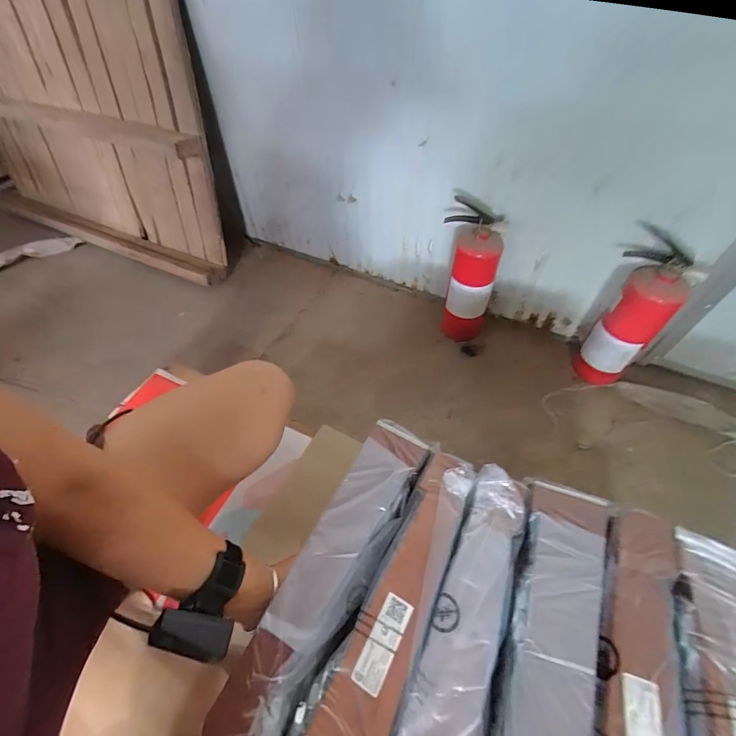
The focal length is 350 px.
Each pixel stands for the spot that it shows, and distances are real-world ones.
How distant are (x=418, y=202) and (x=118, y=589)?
1.012 metres

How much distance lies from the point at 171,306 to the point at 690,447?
142.0 cm

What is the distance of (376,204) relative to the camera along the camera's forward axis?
100.7 centimetres

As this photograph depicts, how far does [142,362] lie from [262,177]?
661 millimetres

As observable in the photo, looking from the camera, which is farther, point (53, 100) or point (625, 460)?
point (53, 100)

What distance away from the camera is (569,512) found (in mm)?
417

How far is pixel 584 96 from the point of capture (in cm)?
61.9

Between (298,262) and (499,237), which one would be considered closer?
(499,237)

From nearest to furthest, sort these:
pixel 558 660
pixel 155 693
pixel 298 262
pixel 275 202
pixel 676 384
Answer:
pixel 558 660
pixel 155 693
pixel 676 384
pixel 275 202
pixel 298 262

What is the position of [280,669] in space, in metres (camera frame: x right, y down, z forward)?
(-0.083, 0.285, 0.334)

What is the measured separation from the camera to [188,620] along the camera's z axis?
336 millimetres

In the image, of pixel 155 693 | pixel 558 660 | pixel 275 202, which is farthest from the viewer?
pixel 275 202

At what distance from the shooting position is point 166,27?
2.435 ft

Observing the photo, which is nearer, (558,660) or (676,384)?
(558,660)

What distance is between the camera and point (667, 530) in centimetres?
39.4

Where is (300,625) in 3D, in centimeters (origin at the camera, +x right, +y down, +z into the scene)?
(-6.8, 25.9, 35.6)

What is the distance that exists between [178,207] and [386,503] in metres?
1.088

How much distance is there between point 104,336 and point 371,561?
115.3 cm

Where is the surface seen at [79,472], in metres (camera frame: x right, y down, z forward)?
(-0.247, 0.089, 0.303)

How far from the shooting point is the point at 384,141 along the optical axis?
70.2cm

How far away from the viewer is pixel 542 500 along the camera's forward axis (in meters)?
0.428

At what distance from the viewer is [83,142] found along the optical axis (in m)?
1.043

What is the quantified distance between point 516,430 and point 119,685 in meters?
0.841
